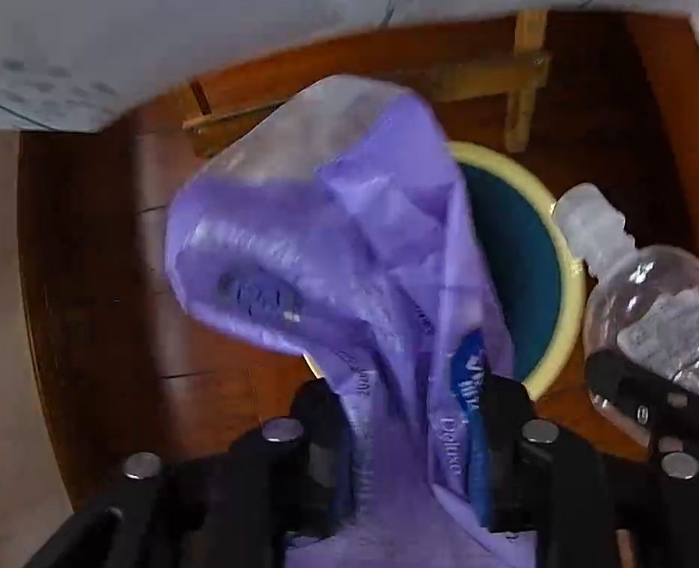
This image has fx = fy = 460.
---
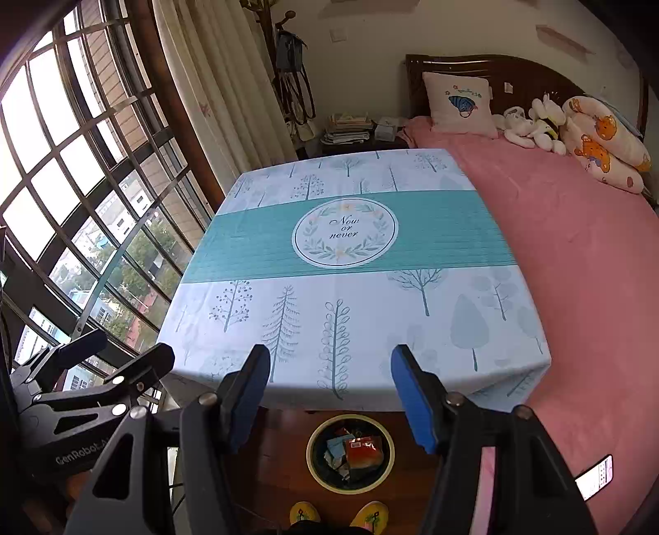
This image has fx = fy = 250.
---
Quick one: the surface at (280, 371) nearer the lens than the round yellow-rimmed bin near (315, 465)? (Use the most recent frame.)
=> yep
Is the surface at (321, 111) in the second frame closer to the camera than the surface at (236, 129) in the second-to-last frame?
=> nope
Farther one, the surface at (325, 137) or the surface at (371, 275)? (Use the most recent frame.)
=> the surface at (325, 137)
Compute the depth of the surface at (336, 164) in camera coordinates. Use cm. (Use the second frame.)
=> 65.8 centimeters
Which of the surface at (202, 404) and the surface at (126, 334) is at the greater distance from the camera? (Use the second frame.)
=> the surface at (126, 334)
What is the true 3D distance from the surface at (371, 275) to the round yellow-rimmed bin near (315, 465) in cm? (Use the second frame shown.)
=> 56.6 centimeters
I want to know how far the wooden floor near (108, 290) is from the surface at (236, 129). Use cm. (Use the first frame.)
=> 34.9 centimeters
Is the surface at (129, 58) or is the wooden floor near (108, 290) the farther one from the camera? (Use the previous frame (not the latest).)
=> the wooden floor near (108, 290)
